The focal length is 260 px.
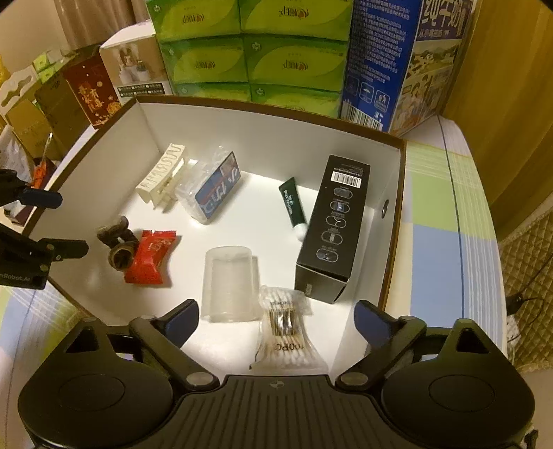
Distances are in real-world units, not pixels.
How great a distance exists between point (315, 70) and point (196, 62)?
0.567 ft

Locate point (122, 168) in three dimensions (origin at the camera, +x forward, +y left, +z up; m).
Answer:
(0.319, 0.216, 0.082)

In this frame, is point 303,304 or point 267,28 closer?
point 303,304

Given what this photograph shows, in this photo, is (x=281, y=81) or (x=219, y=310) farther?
(x=281, y=81)

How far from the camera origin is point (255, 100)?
1.228 feet

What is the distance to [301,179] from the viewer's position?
1.068ft

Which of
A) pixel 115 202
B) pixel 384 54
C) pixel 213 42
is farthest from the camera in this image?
pixel 115 202

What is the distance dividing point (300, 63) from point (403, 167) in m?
0.202

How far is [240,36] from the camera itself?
10.94 inches

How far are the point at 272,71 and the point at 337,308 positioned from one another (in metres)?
0.313

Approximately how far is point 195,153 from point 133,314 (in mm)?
233

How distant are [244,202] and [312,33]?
0.234 metres

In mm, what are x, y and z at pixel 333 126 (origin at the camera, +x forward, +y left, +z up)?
(242, -55, 97)

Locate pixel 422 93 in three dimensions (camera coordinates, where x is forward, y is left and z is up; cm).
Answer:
(33.2, -22.9, 21.1)

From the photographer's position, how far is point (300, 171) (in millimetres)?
315

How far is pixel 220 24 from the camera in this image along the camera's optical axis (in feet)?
0.863

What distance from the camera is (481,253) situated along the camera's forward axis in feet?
0.920

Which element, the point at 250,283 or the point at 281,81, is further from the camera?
the point at 281,81

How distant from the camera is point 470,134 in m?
0.442

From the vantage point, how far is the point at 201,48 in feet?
0.983

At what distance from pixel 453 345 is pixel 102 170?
1.230 ft

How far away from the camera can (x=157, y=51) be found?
305mm

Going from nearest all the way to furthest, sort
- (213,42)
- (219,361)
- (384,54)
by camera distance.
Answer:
(219,361), (384,54), (213,42)
